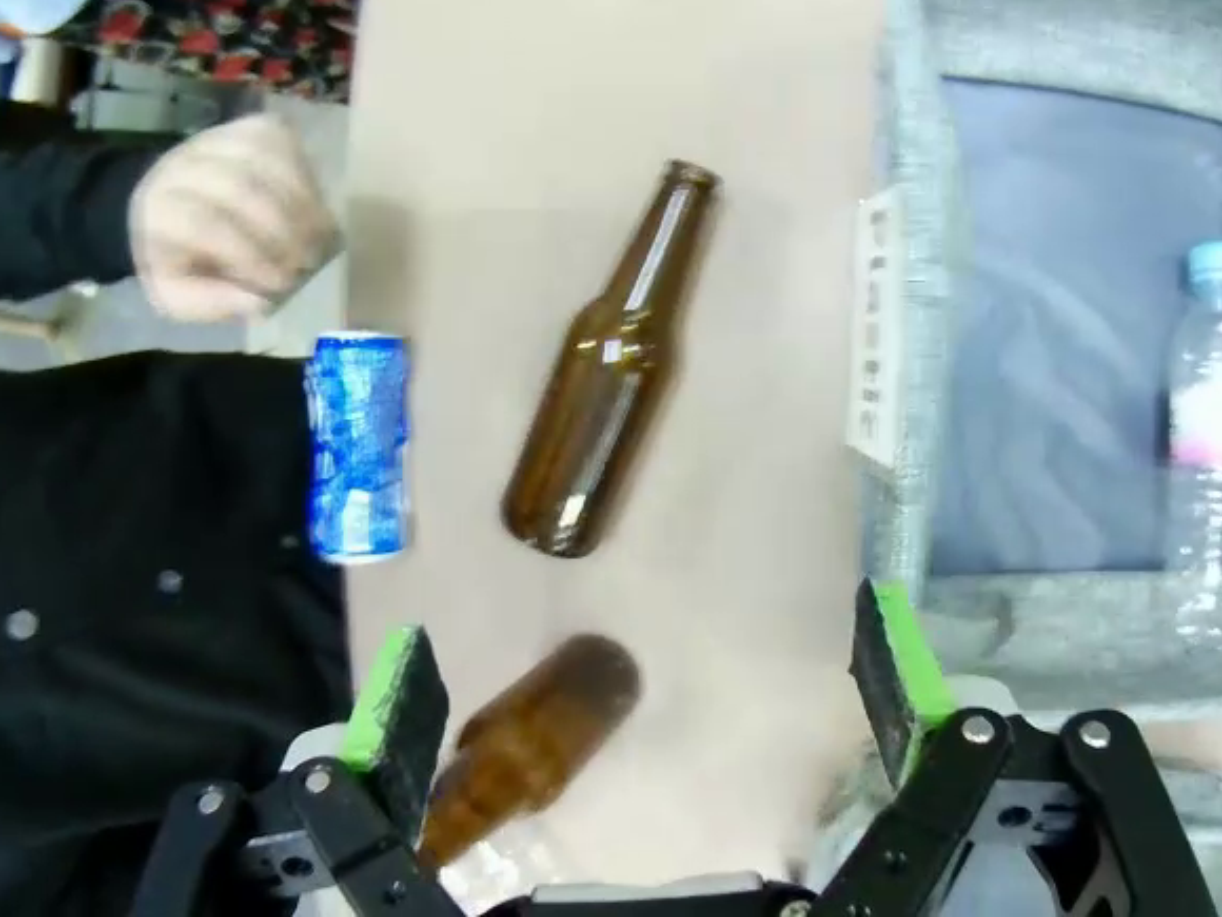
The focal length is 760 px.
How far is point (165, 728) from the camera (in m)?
0.38
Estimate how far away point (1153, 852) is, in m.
0.06
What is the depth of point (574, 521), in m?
0.35
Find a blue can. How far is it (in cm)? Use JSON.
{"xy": [357, 445], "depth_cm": 39.7}
